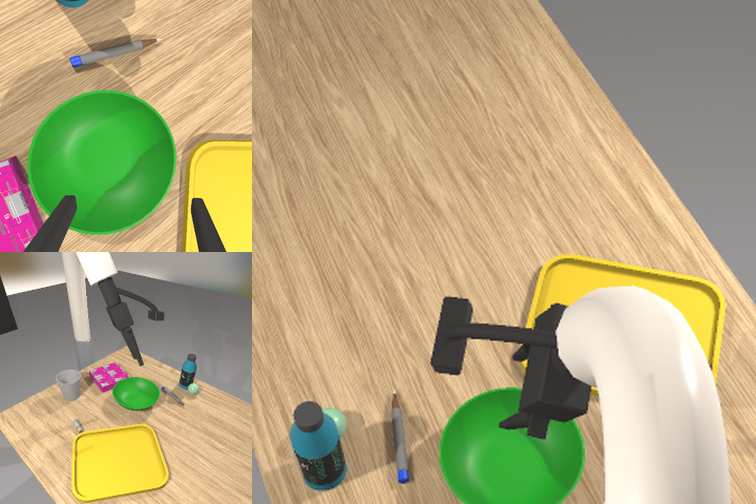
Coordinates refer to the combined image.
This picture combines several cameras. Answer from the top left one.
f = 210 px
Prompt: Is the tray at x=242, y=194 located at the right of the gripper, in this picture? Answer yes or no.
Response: yes

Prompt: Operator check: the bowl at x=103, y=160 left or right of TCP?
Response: left

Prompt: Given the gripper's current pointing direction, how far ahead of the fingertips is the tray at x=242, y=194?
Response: approx. 17.8 centimetres

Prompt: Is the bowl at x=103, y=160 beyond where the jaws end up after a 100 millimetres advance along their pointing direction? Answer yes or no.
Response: yes

